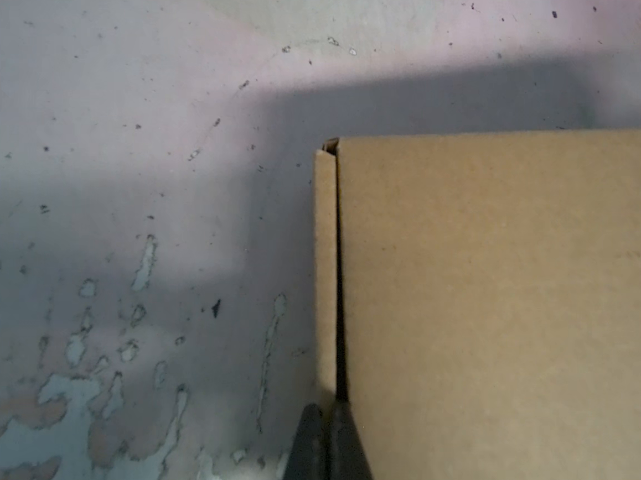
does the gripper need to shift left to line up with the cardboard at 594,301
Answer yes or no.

no

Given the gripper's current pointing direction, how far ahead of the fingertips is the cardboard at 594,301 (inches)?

0.9

